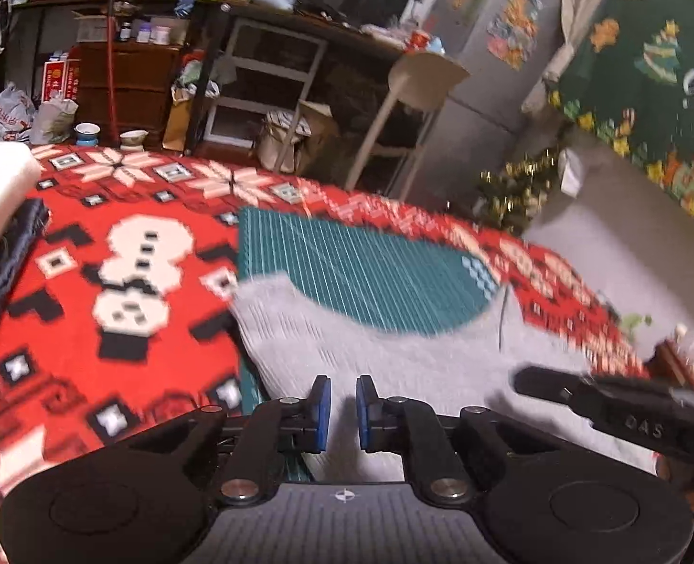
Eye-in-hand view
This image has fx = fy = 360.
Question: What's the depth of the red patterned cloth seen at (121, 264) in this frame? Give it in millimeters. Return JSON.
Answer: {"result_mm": 214}

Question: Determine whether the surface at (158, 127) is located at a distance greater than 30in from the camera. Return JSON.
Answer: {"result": true}

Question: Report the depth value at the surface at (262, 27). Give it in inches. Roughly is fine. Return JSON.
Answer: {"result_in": 52}

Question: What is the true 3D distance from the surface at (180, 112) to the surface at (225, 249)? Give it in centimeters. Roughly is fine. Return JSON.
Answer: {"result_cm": 141}

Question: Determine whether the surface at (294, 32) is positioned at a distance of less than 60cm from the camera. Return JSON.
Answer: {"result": false}

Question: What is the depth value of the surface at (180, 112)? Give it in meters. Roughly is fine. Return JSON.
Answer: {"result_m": 1.31}

